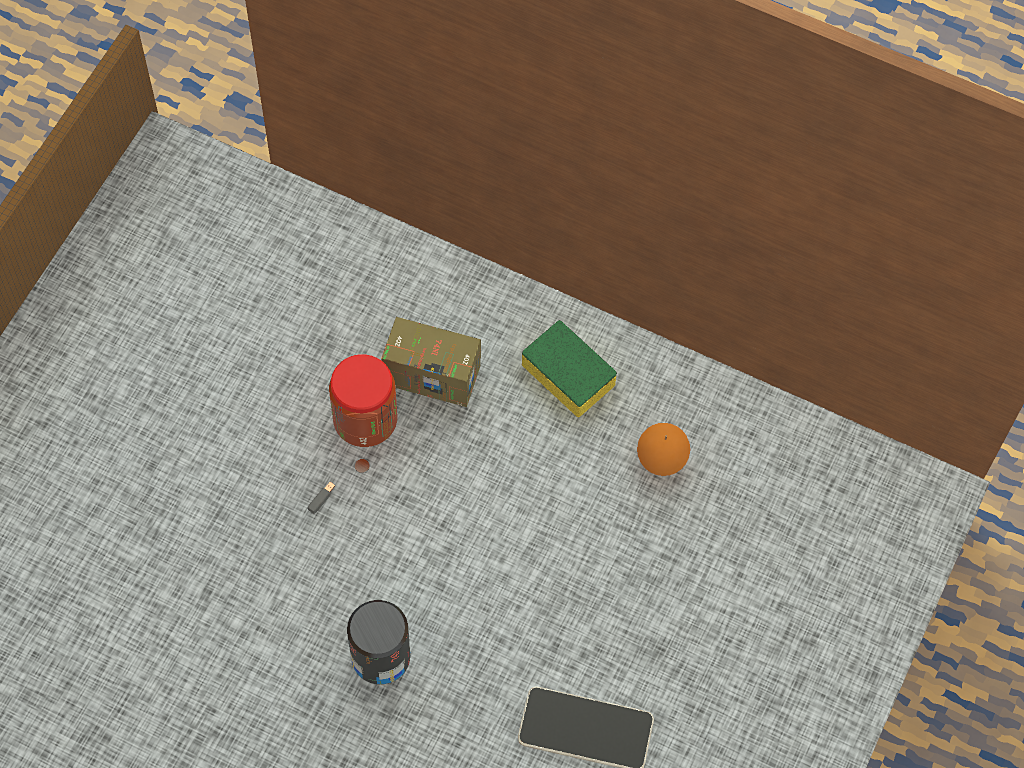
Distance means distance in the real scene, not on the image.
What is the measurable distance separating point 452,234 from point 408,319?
27.24 inches

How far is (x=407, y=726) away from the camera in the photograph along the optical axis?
2.707m

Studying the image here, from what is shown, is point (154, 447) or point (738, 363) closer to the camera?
point (154, 447)

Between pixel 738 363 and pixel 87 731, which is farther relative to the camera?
pixel 738 363

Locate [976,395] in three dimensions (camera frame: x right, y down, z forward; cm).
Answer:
(69.3, 1.7, 327.5)

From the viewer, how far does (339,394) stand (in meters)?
2.774

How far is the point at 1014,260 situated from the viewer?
115.37 inches

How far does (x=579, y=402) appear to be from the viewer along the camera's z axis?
2.860 meters

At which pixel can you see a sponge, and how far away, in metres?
(568,368), 2.881 metres

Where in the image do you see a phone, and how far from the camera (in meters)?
[585,728], 2.701 meters

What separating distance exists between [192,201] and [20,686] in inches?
28.24

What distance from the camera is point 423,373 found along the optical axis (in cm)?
284.2

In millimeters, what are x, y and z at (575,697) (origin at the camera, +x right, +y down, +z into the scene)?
(79, 388, 2718)

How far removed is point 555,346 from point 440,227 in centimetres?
77.8

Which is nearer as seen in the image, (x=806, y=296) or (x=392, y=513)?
(x=392, y=513)

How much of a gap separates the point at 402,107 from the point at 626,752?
113.6 cm

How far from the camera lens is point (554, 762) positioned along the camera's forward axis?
105.92 inches

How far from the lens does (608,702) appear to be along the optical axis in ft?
8.917

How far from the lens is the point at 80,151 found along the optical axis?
2921 millimetres
